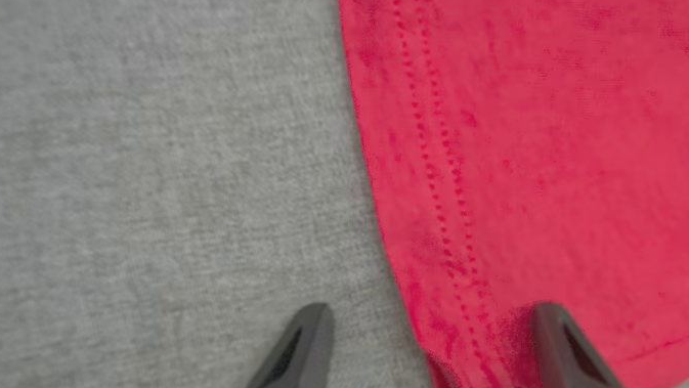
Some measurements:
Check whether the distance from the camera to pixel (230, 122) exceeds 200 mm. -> no
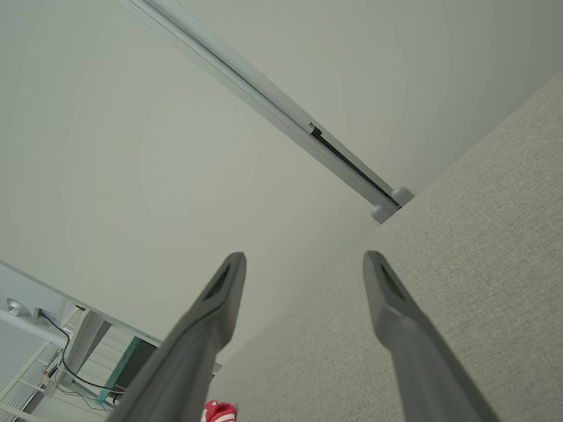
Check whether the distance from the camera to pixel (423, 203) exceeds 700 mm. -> no
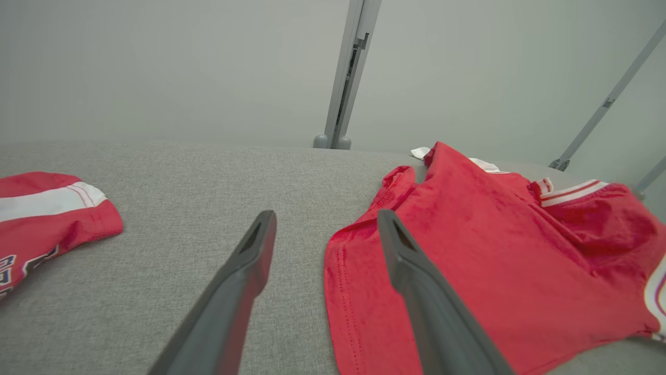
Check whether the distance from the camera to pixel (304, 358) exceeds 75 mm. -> yes
